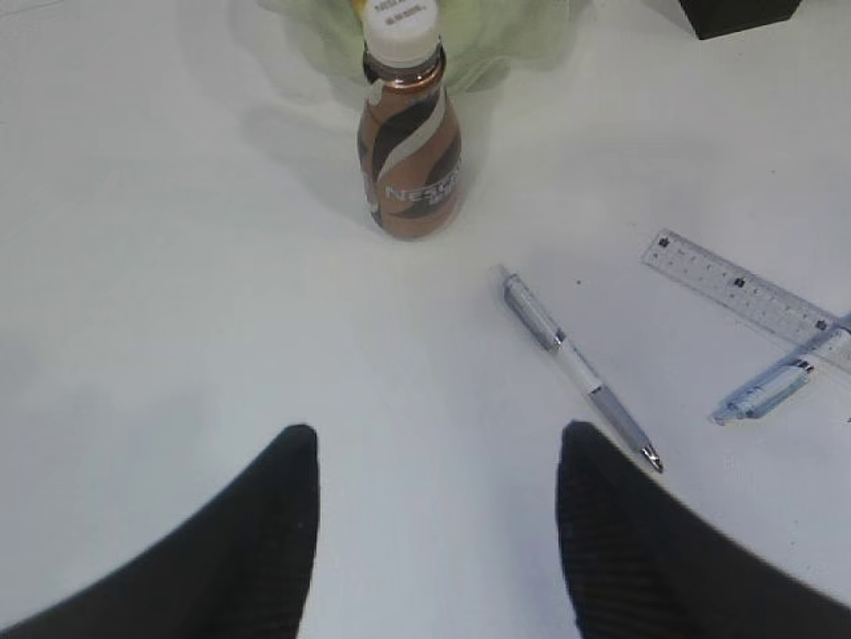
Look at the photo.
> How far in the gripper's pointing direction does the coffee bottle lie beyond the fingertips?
22.1cm
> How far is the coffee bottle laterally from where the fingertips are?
Left: 1.3cm
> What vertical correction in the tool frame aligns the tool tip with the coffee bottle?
Up: 3.7cm
